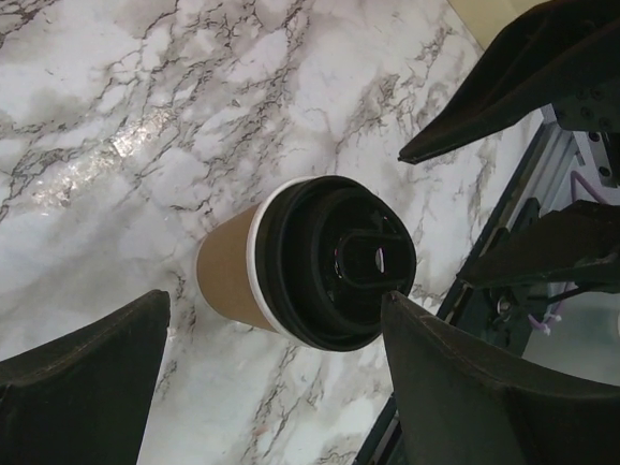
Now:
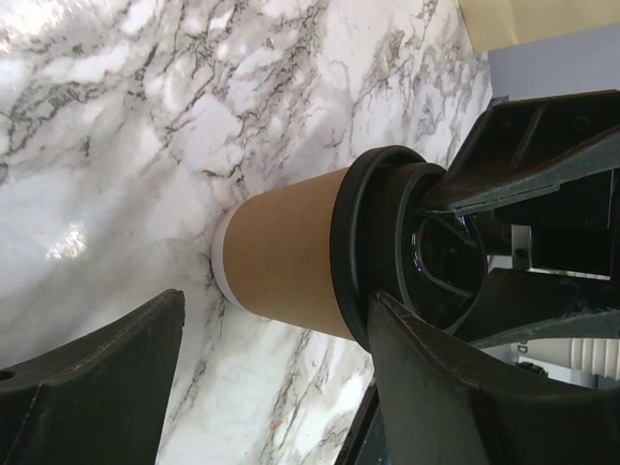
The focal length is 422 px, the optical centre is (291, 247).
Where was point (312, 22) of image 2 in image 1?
[282, 80]
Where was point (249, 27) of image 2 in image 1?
[213, 93]
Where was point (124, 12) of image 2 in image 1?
[99, 98]
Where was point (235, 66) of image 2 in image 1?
[200, 124]
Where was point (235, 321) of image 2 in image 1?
[207, 330]
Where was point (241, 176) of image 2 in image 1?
[210, 209]
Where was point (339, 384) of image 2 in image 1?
[339, 404]
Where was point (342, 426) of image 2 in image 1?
[348, 449]
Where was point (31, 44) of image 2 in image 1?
[28, 127]
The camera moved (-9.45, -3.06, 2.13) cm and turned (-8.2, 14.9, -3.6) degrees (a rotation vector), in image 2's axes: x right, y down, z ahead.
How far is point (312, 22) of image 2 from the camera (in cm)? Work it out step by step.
Match in image 1: (282, 80)
Lens distortion: small
With the camera's turn undone = (282, 80) rotated by (8.2, -14.9, 3.6) degrees = (178, -7)
Disparity in x = 178 - 312 = -134 px
Pixels from centre = 178 - 291 = -113 px
Depth = (focal length * move right - pixels from centre * move ahead) / disparity = (422 * (-9.45) - (-113) * 2.13) / (-134) = (-3987.9 - (-240.69)) / (-134) = -3747.21 / (-134) = 28.0 cm
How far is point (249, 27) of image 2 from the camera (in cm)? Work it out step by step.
Match in image 1: (213, 93)
Lens distortion: small
With the camera's turn undone = (213, 93) rotated by (8.2, -14.9, 3.6) degrees = (94, -7)
Disparity in x = 94 - 249 = -155 px
Pixels from centre = 94 - 291 = -197 px
Depth = (focal length * move right - pixels from centre * move ahead) / disparity = (422 * (-9.45) - (-197) * 2.13) / (-155) = (-3987.9 - (-419.61)) / (-155) = -3568.29 / (-155) = 23.0 cm
